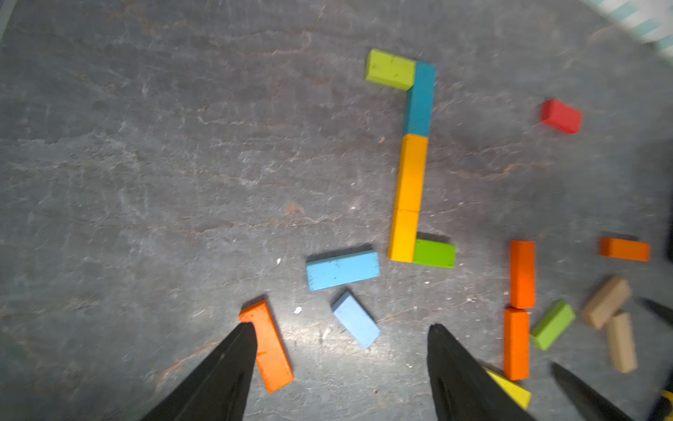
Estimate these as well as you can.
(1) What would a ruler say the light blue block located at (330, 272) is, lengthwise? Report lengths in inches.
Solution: 3.4
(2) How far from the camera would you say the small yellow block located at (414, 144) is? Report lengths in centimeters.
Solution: 29.9
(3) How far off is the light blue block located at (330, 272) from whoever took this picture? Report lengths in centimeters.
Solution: 27.2
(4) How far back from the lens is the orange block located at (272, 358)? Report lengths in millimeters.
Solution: 254
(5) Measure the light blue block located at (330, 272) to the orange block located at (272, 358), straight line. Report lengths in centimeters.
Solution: 10.5
